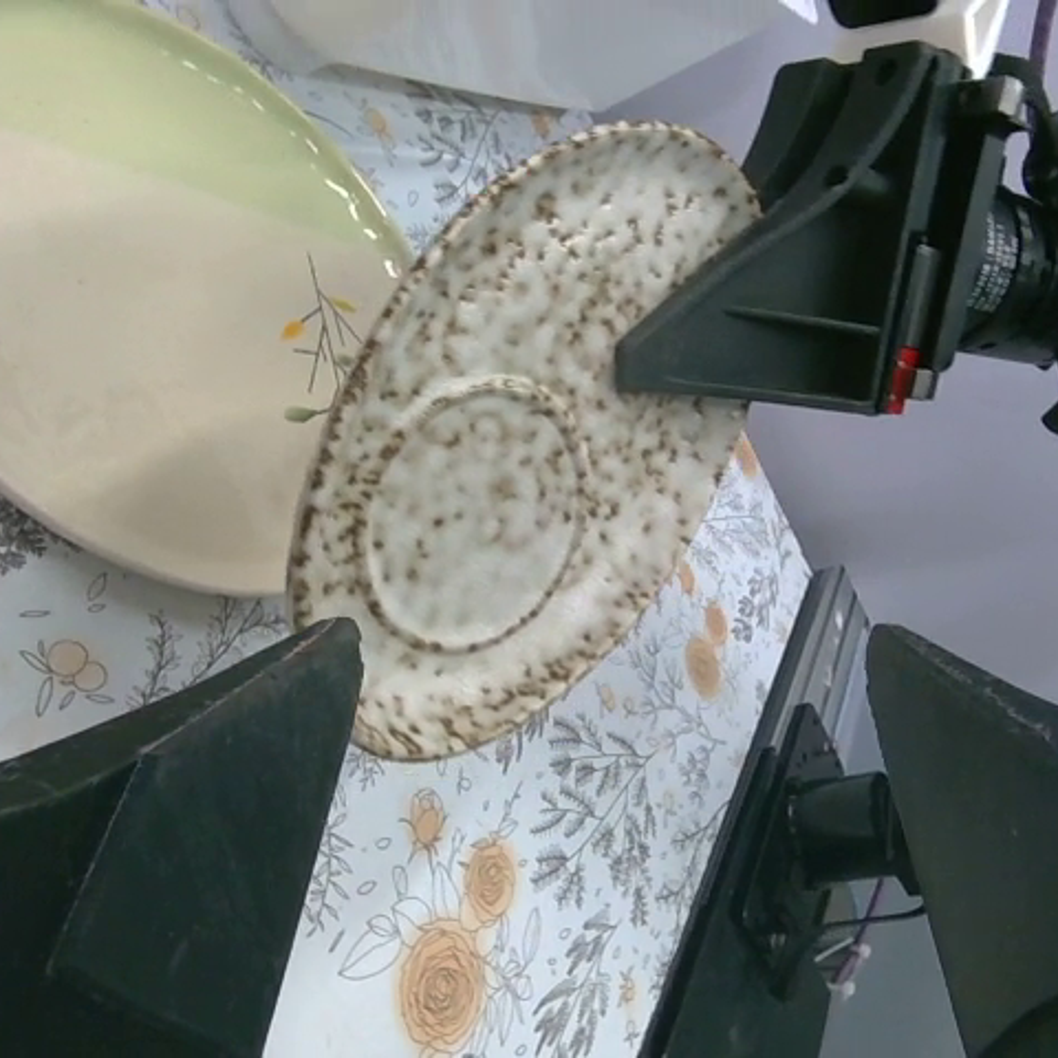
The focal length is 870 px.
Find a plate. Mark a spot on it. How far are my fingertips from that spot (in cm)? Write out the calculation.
Where the fingertips would meet: at (611, 642), depth ~ 14.9 cm
Plate: at (501, 508), depth ~ 20.6 cm
Forward = object depth - fingertip depth = 20.6 - 14.9 = 5.7 cm
Right of the fingertips ~ -2.7 cm
Down from the fingertips ~ -2.5 cm
Total distance = sqrt(forward**2 + right**2 + down**2) = sqrt(5.7**2 + (-2.7)**2 + (-2.5)**2) = 6.8 cm
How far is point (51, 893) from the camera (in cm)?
6.9
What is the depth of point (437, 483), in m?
0.191
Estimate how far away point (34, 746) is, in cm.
21.5
